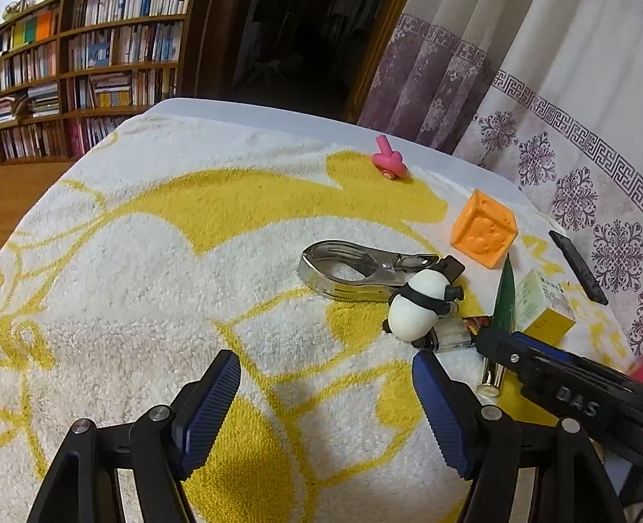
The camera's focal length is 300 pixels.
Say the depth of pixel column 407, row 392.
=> 15.2 cm
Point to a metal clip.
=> column 350, row 269
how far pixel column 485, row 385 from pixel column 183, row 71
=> 158.0 cm
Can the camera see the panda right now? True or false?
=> true
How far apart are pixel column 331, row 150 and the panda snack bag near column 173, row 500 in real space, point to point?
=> The camera can't see the panda snack bag from here.
